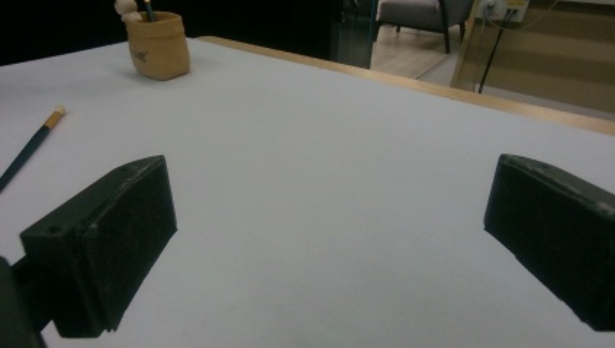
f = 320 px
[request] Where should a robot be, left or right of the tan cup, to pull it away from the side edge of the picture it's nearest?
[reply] Right
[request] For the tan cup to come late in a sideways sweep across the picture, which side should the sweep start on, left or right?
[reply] Right
